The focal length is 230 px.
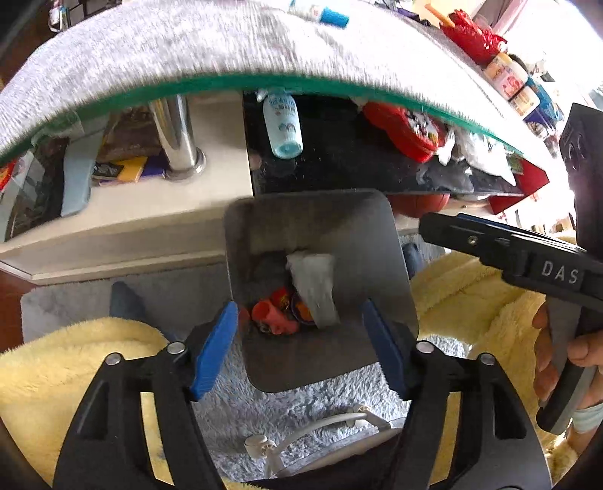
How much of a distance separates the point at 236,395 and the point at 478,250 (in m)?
0.434

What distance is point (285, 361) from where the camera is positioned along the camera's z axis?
0.194 meters

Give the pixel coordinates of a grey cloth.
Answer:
(151, 49)

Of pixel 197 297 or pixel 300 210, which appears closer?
pixel 300 210

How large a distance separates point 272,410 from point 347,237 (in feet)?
1.177

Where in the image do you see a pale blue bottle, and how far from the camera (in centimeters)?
(283,126), 25.2 centimeters

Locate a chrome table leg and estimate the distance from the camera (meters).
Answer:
(177,140), 0.185 meters

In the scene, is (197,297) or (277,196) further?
(197,297)

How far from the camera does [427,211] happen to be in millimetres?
432

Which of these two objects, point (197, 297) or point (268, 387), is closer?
point (268, 387)

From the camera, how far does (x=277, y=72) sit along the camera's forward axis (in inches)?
3.48

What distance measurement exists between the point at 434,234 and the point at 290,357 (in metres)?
0.161

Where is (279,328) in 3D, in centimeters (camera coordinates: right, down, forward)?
(-2.1, 7.8, 20.2)

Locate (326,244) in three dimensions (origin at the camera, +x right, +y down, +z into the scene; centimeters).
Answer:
(2.5, 0.2, 23.6)

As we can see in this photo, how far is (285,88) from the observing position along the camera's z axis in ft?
0.323

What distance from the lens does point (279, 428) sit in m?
0.344

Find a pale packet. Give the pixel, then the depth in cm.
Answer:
(315,287), 22.1 cm

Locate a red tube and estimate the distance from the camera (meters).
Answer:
(273, 317), 0.202 meters

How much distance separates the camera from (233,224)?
0.218m

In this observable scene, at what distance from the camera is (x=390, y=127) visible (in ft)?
1.114

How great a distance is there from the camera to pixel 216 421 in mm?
322

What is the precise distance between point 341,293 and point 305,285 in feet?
0.126

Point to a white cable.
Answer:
[343, 418]
